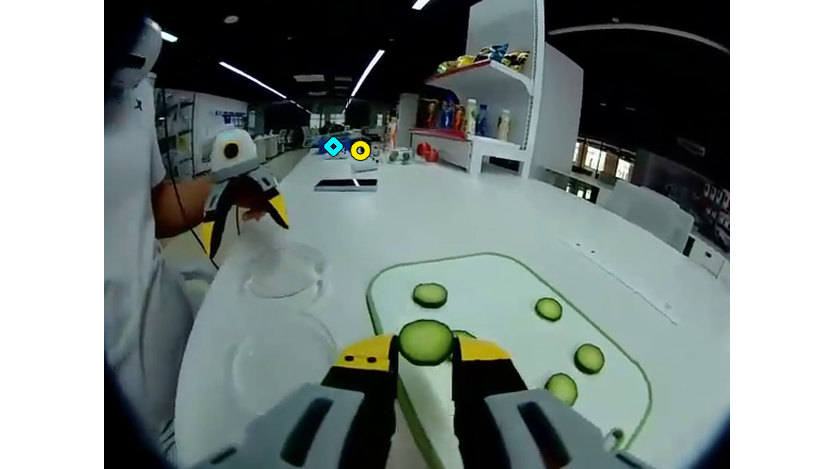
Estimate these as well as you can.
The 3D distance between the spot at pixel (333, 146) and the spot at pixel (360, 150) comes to 19.3 centimeters.
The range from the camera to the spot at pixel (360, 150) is 130.4 centimeters.
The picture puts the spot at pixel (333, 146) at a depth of 115.8 centimeters.
